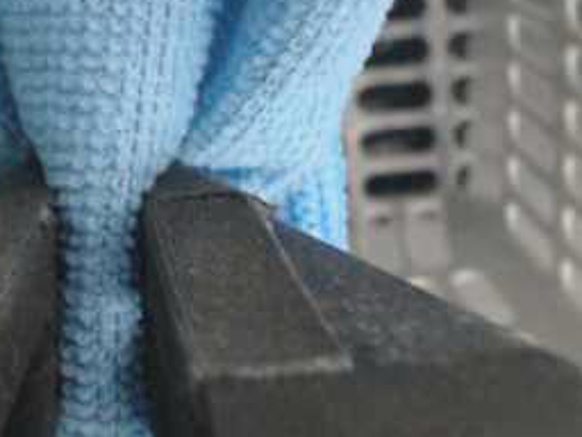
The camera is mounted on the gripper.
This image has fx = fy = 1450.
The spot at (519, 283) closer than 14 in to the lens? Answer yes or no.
No.

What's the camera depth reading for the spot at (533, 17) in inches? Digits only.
17.4

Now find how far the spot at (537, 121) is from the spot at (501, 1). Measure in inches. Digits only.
1.6

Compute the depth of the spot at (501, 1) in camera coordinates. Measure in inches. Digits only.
18.0

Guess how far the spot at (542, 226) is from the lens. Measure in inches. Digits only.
17.8

